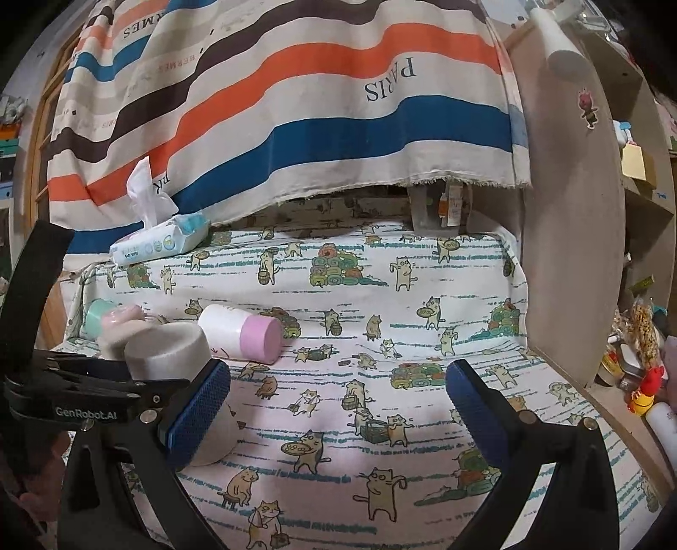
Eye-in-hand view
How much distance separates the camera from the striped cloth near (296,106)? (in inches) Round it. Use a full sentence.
The range from the camera to the striped cloth near (296,106) is 12 in.
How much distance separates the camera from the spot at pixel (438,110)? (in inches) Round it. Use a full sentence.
The range from the camera to the spot at pixel (438,110) is 10 in.
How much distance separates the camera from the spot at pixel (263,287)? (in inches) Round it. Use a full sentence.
The range from the camera to the spot at pixel (263,287) is 15 in.
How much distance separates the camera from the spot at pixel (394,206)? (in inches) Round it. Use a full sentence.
The range from the camera to the spot at pixel (394,206) is 20 in.
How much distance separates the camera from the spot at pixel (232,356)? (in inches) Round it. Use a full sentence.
The range from the camera to the spot at pixel (232,356) is 13 in.
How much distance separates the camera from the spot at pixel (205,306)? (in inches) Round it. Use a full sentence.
The range from the camera to the spot at pixel (205,306) is 16 in.
